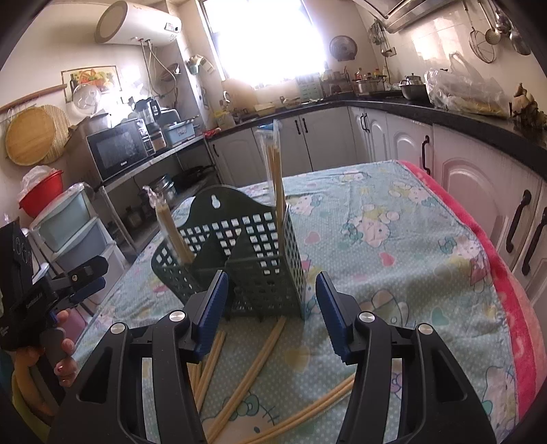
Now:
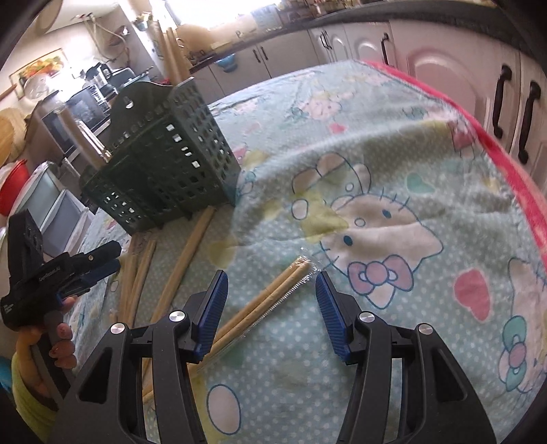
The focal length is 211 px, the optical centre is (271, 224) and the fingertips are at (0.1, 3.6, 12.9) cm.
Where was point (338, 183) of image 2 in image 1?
[386, 316]
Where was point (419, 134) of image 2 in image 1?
[448, 274]
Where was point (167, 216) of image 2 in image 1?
[239, 313]
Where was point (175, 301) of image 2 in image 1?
[253, 389]
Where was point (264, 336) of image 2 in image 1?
[331, 417]
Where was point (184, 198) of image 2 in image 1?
[262, 307]
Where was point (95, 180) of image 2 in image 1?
[174, 269]
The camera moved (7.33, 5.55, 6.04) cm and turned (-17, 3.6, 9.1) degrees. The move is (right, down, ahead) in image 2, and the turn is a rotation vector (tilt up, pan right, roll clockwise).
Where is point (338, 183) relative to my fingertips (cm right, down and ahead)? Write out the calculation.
In image 1: (386, 316)
Lens distortion: too large to triangulate
Depth by eye ≈ 16.6 cm
Right of the camera ≈ 5.5 cm
Down from the camera ≈ -3.4 cm
From the fingertips = (right, down, depth) - fingertips = (5.5, -3.4, 16.6) - (0.1, 3.6, 12.9) = (5.4, -7.0, 3.7) cm
Would closing now pinch that exact spot? no
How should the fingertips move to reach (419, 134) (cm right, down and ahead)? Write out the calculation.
In image 1: (448, 274)
Lens distortion: too large to triangulate
Depth by eye ≈ 15.4 cm
Right of the camera ≈ 14.5 cm
Down from the camera ≈ -8.9 cm
From the fingertips = (right, down, depth) - fingertips = (14.5, -8.9, 15.4) - (0.1, 3.6, 12.9) = (14.4, -12.5, 2.5) cm
Would closing now pinch that exact spot? no
